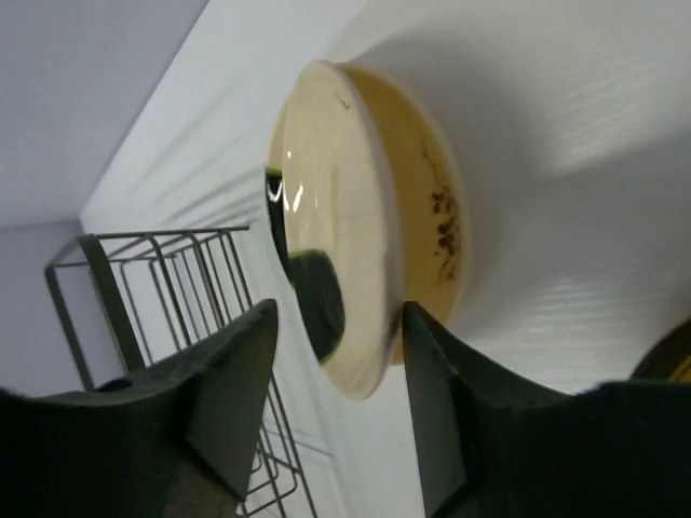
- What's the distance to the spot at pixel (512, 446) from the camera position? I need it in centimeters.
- ~4.9 cm
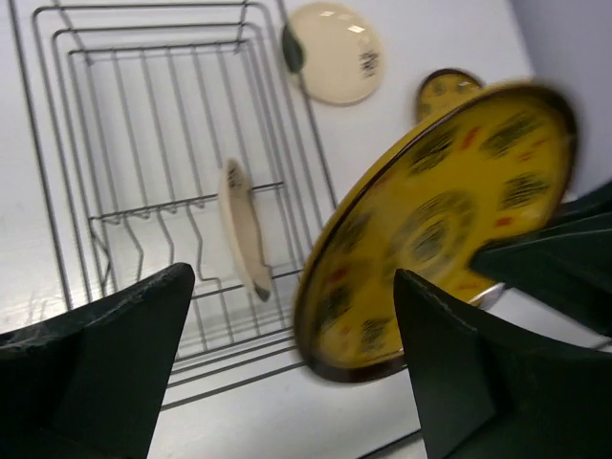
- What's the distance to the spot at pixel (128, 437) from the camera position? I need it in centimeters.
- ~10.0 cm
